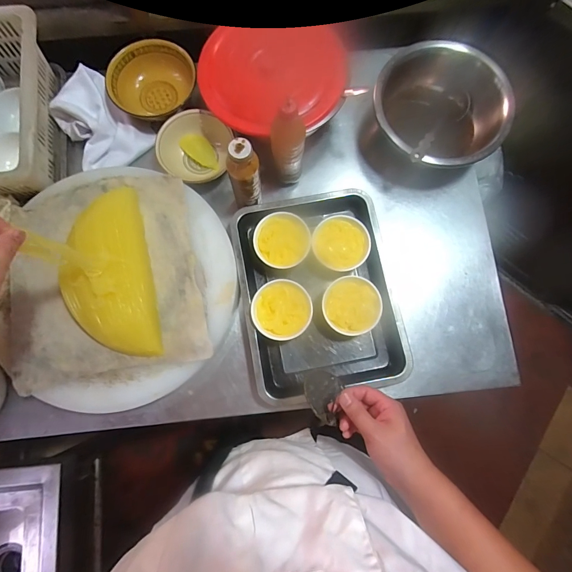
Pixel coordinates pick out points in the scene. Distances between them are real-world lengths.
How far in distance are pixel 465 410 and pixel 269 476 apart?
5.074 ft

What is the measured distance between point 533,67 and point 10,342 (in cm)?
133.4

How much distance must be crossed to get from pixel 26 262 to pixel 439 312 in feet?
2.69

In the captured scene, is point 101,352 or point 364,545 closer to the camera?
point 364,545

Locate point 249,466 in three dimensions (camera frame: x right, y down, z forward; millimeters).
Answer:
(-49, 239, 443)

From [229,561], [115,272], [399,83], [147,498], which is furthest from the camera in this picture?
[147,498]

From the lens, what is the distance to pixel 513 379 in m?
0.68

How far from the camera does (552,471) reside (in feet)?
4.93

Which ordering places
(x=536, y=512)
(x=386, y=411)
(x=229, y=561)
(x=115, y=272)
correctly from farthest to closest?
(x=536, y=512) → (x=115, y=272) → (x=386, y=411) → (x=229, y=561)

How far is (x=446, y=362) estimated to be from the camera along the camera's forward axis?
0.69m

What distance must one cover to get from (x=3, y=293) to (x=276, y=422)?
1.01m

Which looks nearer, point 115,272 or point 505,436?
point 115,272

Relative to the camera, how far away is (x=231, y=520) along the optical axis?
0.30 m

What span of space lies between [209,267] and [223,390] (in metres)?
0.24

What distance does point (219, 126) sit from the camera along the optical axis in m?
0.70

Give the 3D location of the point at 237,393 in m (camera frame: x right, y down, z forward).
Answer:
(-0.095, 0.208, 0.651)

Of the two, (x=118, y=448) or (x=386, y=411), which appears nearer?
(x=386, y=411)

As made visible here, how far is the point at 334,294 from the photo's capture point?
64.4 centimetres

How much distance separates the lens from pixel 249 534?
293 millimetres

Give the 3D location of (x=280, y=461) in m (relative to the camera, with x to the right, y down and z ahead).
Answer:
(-0.007, 0.228, 0.437)

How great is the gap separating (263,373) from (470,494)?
4.854 feet

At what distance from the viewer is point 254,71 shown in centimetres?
68.0

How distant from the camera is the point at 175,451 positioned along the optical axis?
1.38 m
